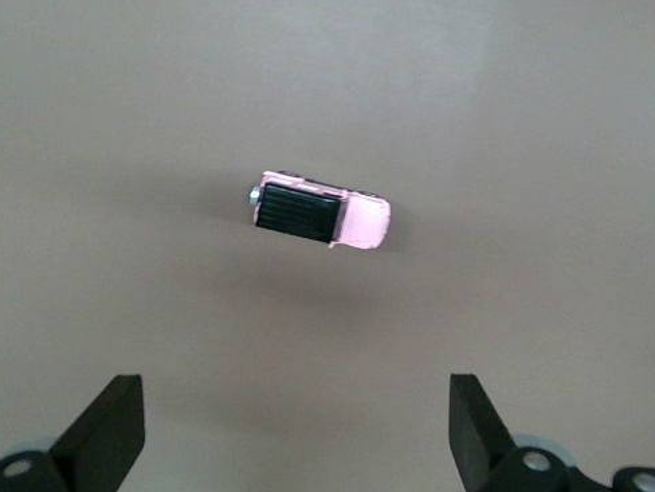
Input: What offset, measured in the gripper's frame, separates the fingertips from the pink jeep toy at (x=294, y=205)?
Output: left: 0.9 inches, up: 0.8 inches and forward: 12.2 inches
